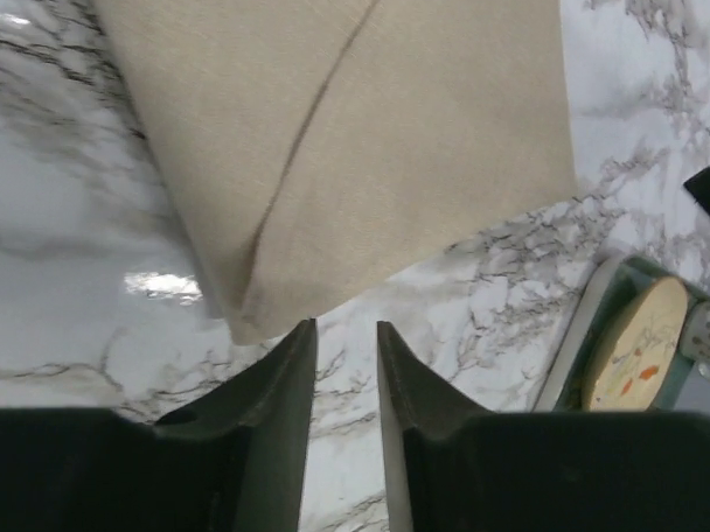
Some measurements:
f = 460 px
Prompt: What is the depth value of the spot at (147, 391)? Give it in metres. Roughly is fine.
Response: Somewhere near 0.19 metres.

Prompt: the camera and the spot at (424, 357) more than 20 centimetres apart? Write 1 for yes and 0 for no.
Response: 1

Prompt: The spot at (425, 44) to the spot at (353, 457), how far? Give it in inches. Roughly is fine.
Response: roughly 9 inches

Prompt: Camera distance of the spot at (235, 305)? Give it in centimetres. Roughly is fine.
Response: About 18 centimetres.

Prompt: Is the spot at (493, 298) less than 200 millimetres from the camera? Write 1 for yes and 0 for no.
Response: 0

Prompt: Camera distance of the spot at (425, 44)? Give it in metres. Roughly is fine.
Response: It's about 0.21 metres away.

